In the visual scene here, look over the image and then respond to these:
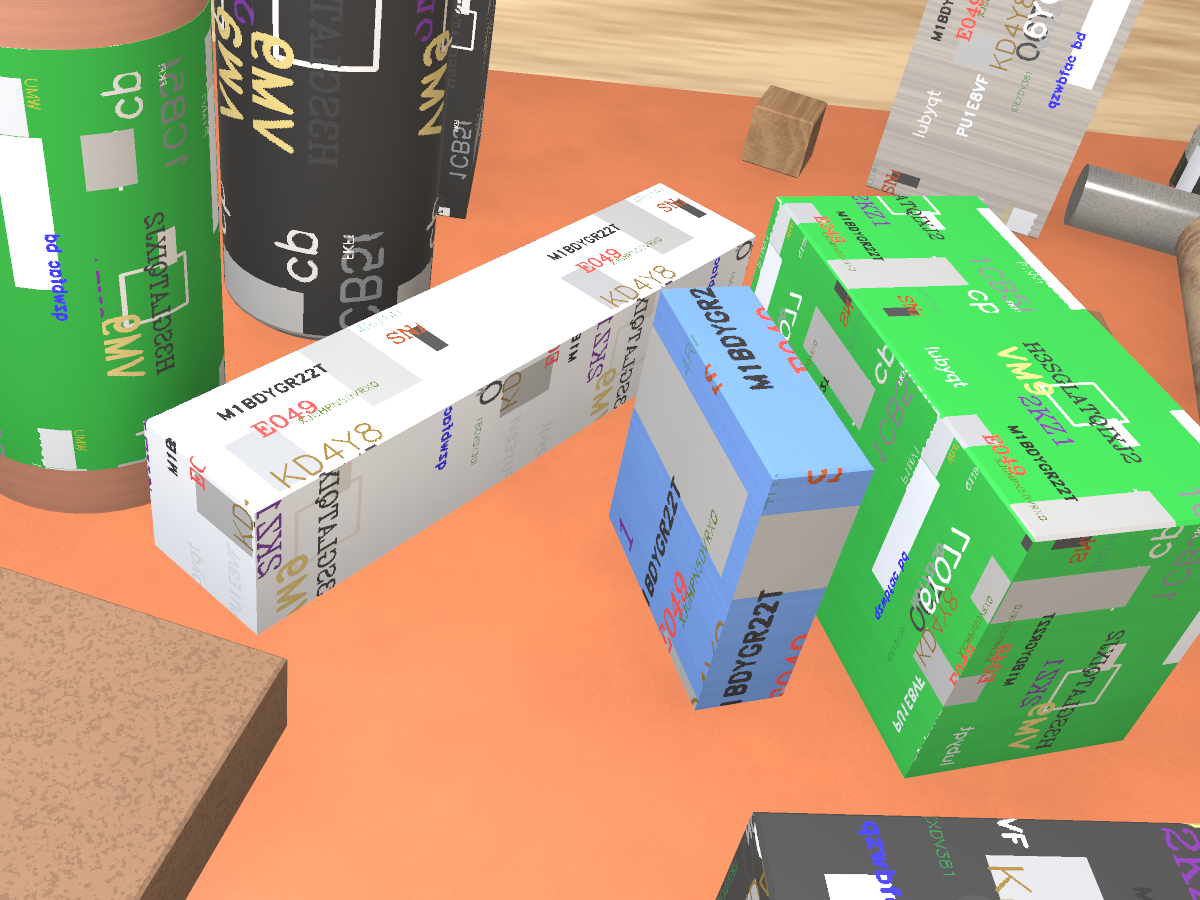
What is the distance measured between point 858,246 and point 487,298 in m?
0.10

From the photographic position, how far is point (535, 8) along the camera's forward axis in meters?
0.59

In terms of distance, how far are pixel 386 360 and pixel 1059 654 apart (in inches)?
6.96

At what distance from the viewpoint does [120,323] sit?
0.29m

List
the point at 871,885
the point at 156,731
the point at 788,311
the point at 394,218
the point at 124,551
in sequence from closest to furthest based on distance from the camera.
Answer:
the point at 871,885
the point at 156,731
the point at 124,551
the point at 788,311
the point at 394,218

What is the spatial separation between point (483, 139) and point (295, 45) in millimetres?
189

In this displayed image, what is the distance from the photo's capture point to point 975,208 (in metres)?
0.35

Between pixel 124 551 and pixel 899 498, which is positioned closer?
pixel 899 498

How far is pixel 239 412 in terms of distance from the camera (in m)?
0.29

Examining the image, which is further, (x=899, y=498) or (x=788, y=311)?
(x=788, y=311)

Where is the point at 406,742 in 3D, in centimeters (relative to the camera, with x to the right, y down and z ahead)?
(-4.4, 6.6, 28.3)

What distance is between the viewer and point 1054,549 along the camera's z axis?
0.819ft

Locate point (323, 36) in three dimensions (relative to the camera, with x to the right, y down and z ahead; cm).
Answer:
(-7.2, -10.7, 32.3)

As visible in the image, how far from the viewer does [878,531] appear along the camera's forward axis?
30.0 cm

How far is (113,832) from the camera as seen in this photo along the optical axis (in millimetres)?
228

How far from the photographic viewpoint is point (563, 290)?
35.7cm

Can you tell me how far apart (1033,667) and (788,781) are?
62 mm

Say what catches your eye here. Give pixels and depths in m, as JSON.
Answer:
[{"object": "block", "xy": [783, 131], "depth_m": 0.519}]
